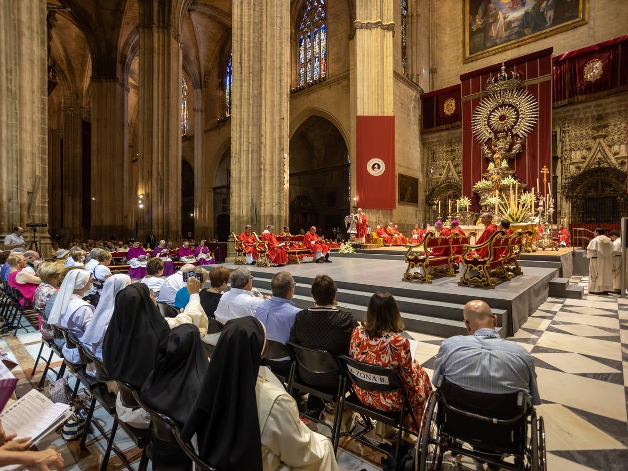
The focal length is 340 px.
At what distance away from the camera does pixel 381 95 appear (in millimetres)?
15300

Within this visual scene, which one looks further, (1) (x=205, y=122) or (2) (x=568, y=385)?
(1) (x=205, y=122)

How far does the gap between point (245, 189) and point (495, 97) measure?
1211cm

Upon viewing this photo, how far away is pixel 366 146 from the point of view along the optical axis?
14334mm

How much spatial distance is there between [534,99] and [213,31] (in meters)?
21.3

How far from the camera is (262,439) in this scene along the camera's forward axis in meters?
1.29

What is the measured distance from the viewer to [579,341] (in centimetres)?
408

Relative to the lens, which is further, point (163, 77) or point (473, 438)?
point (163, 77)

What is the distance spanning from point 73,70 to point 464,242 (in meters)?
28.7

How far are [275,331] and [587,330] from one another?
14.3ft

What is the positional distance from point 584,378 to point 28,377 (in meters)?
5.32

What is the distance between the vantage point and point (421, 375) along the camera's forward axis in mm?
2088

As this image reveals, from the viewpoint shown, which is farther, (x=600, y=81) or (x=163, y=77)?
(x=163, y=77)

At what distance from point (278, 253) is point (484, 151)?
37.6 ft

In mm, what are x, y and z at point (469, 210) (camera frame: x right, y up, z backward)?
(6935, 1135, -15434)

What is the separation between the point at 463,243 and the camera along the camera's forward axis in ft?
25.2

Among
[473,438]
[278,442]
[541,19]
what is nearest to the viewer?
[278,442]

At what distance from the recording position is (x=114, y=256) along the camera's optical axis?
40.3 ft

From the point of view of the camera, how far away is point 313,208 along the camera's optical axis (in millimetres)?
24157

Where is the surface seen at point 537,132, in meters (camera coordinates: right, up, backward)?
(9.26, 4.27, -14.35)

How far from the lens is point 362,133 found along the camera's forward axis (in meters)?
14.4

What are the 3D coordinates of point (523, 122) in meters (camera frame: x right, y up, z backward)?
(8.87, 4.79, -14.67)

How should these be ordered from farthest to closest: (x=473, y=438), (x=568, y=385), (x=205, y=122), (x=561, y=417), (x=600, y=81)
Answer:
(x=205, y=122), (x=600, y=81), (x=568, y=385), (x=561, y=417), (x=473, y=438)
